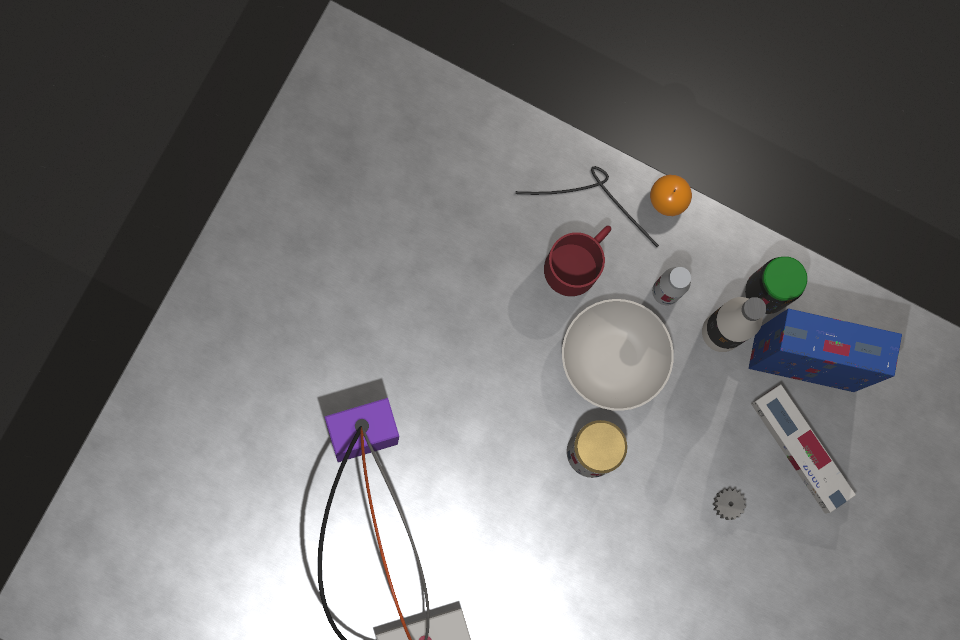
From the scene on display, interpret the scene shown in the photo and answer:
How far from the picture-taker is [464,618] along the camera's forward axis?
8.203ft

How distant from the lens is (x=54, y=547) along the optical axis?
2571 mm

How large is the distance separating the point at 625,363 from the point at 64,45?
1.41 metres

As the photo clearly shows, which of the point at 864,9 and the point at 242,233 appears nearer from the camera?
the point at 242,233

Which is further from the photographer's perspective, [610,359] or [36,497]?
[36,497]

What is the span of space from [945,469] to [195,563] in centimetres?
109.2

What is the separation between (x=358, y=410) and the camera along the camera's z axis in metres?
2.47

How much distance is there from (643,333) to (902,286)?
101.6 centimetres

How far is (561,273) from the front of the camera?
2.67m

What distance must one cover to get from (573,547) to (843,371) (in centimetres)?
45.8

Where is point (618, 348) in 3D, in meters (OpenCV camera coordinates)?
(0.202, 0.041, 2.656)

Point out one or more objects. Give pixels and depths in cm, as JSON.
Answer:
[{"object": "jar", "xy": [777, 283], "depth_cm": 256.1}, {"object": "bottle", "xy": [733, 323], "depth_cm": 250.7}]

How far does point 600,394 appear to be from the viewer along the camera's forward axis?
263.2 centimetres

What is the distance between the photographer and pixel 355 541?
2.60 metres

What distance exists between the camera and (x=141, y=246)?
341.3cm

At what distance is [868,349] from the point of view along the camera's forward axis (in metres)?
2.47

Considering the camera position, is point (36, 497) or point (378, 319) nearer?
point (378, 319)

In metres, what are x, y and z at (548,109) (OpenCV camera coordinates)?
(0.131, -0.403, 3.498)
